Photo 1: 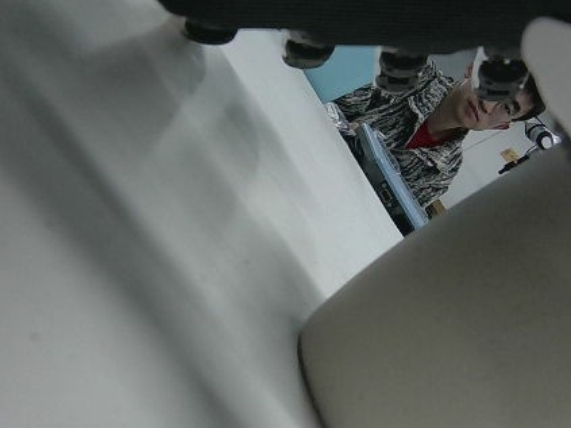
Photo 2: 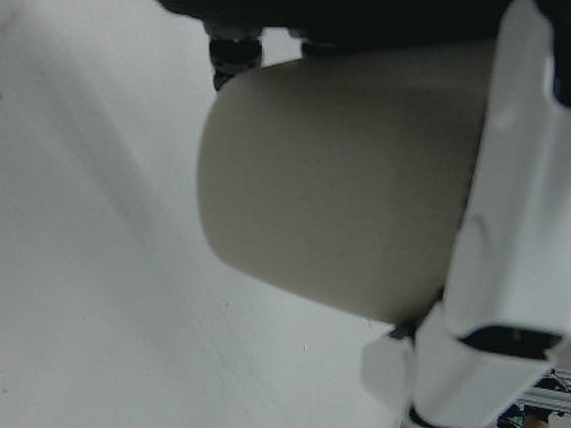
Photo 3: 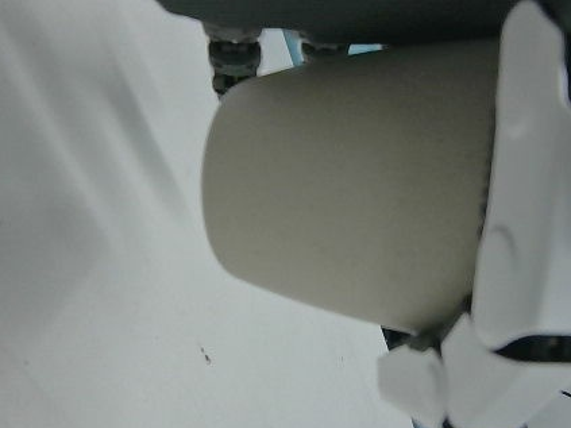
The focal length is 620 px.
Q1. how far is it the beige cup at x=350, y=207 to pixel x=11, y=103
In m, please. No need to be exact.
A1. 0.16 metres.

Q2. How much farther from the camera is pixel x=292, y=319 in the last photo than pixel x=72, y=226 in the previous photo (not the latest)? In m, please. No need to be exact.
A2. 0.10 metres.

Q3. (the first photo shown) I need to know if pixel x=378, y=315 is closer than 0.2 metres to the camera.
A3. Yes.

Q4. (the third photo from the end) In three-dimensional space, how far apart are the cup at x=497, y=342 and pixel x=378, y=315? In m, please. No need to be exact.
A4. 0.03 metres.

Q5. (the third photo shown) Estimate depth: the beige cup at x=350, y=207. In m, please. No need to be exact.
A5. 0.11 metres.

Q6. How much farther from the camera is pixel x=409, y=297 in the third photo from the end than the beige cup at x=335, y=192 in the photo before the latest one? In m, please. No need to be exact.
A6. 0.04 metres.

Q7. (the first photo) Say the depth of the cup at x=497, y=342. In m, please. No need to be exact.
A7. 0.14 metres.

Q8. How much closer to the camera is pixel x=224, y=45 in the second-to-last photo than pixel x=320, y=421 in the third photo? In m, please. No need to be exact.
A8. 0.29 metres.

